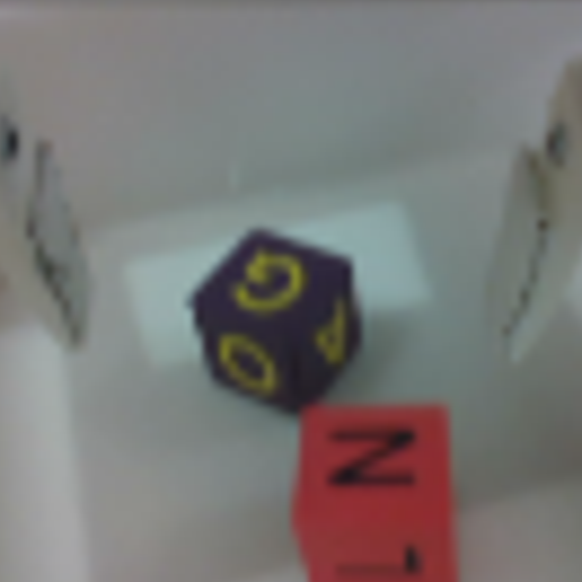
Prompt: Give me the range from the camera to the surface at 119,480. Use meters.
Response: Depth: 0.244 m.

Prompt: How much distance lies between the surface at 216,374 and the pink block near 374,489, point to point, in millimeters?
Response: Roughly 78 mm.

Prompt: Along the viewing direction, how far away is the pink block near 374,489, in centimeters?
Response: About 19.4 cm from the camera.

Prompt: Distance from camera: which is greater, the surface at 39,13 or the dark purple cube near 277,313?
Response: The surface at 39,13 is the farther one.

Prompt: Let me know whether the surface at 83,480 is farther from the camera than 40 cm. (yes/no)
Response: No

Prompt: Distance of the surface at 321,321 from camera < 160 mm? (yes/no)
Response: No

